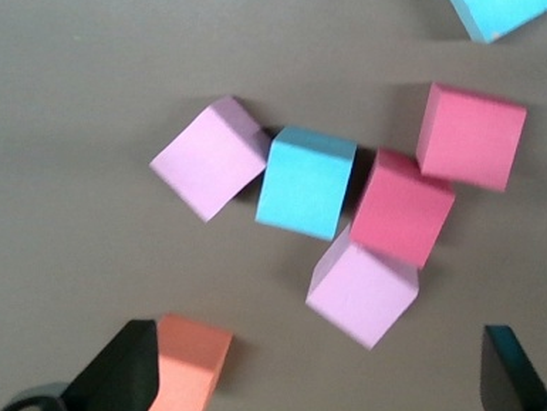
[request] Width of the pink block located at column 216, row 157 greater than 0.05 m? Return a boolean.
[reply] True
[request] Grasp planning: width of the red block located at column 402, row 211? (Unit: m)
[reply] About 0.062 m.
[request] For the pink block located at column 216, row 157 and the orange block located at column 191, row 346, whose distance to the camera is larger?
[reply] The orange block.
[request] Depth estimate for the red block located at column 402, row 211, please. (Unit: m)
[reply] About 0.398 m.
